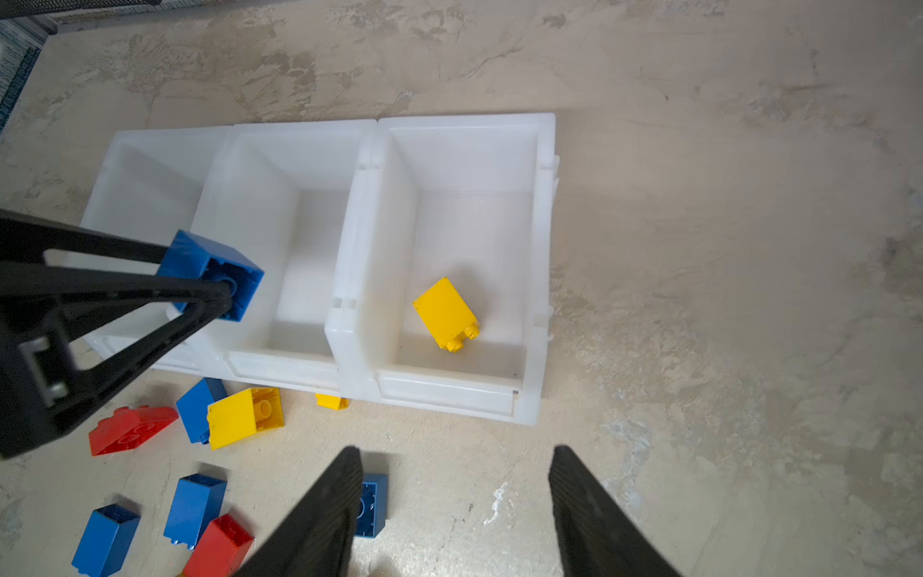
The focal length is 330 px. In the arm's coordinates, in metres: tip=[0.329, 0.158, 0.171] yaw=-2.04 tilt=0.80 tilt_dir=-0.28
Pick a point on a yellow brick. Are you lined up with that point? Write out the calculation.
Yellow brick: pixel (443, 311)
Going straight down, the gripper lands at: (494, 424)
Error right in the image ≈ -0.029 m
Error up in the image ≈ 0.073 m
Image right, in the arm's axes = (cos(yaw), sin(yaw)) = (cos(-2.04), sin(-2.04)) = (-0.452, -0.892)
Image up, in the arm's axes = (-sin(yaw), cos(yaw)) = (0.892, -0.452)
Move = error right * image right + error up * image up = -0.029 * (-0.452, -0.892) + 0.073 * (0.892, -0.452) = (0.078, -0.007) m
New position = tip + move = (0.329, 0.158) + (0.078, -0.007) = (0.407, 0.151) m
Length of the move = sqrt(0.078^2 + (-0.007)^2) = 0.078 m
Lined up (within 0.02 m)? 0.078 >= 0.02, so no
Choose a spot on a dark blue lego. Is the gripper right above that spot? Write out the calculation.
Dark blue lego: pixel (197, 257)
Going straight down, the gripper lands at: (494, 424)
Error right in the image ≈ -0.141 m
Error up in the image ≈ 0.084 m
Image right, in the arm's axes = (cos(yaw), sin(yaw)) = (cos(-2.04), sin(-2.04)) = (-0.452, -0.892)
Image up, in the arm's axes = (-sin(yaw), cos(yaw)) = (0.892, -0.452)
Move = error right * image right + error up * image up = -0.141 * (-0.452, -0.892) + 0.084 * (0.892, -0.452) = (0.139, 0.088) m
New position = tip + move = (0.329, 0.158) + (0.139, 0.088) = (0.468, 0.246) m
Length of the move = sqrt(0.139^2 + 0.088^2) = 0.165 m
Lined up (within 0.02 m)? 0.165 >= 0.02, so no
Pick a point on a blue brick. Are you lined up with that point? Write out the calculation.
Blue brick: pixel (197, 499)
Going straight down, the gripper lands at: (494, 424)
Error right in the image ≈ -0.231 m
Error up in the image ≈ -0.052 m
Image right, in the arm's axes = (cos(yaw), sin(yaw)) = (cos(-2.04), sin(-2.04)) = (-0.452, -0.892)
Image up, in the arm's axes = (-sin(yaw), cos(yaw)) = (0.892, -0.452)
Move = error right * image right + error up * image up = -0.231 * (-0.452, -0.892) + (-0.052) * (0.892, -0.452) = (0.058, 0.230) m
New position = tip + move = (0.329, 0.158) + (0.058, 0.230) = (0.387, 0.388) m
Length of the move = sqrt(0.058^2 + 0.230^2) = 0.237 m
Lined up (within 0.02 m)? 0.237 >= 0.02, so no
